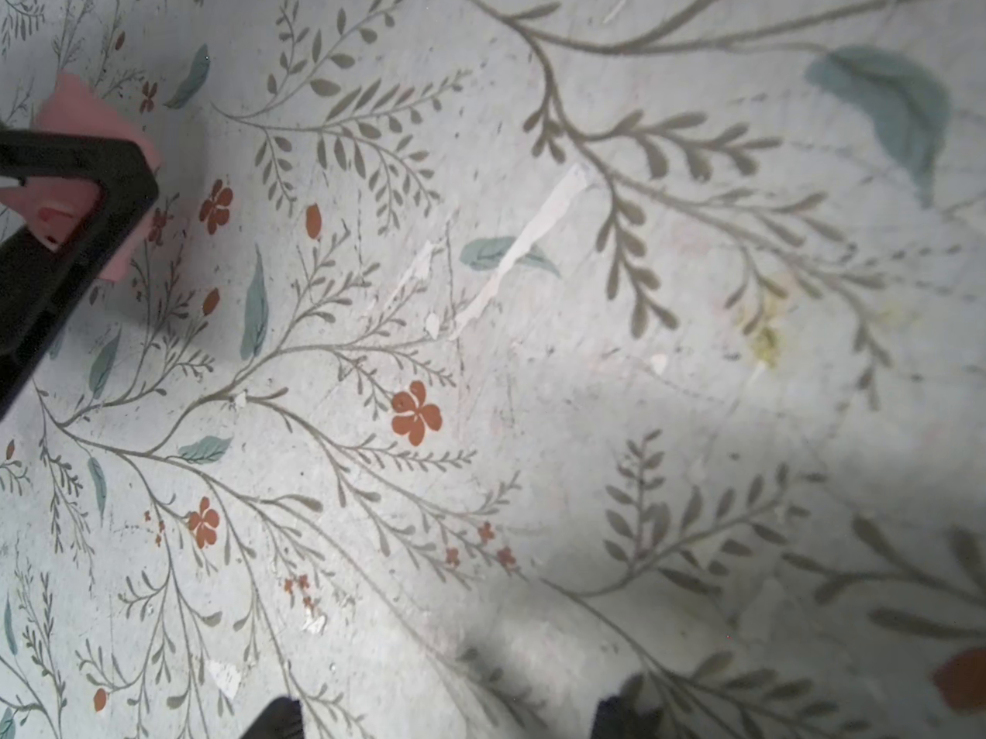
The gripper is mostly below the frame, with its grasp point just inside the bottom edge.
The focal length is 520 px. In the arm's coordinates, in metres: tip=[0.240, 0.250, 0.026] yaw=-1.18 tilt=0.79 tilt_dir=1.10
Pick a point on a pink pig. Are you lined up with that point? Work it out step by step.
Pink pig: at (50, 202)
Spot straight below the gripper: (490, 693)
Offset right in the image ≈ -0.113 m
Offset up in the image ≈ 0.114 m
Image right, in the arm's axes = (cos(yaw), sin(yaw)) = (cos(-1.18), sin(-1.18)) = (0.381, -0.925)
Image up, in the arm's axes = (-sin(yaw), cos(yaw)) = (0.925, 0.381)
Move = offset right * image right + offset up * image up = -0.113 * (0.381, -0.925) + 0.114 * (0.925, 0.381) = (0.062, 0.148) m
Target = tip + move = (0.240, 0.250) + (0.062, 0.148) = (0.302, 0.398) m
Distance to move = sqrt(0.062^2 + 0.148^2) = 0.160 m
Lined up (within 0.02 m)? 0.160 >= 0.02, so no
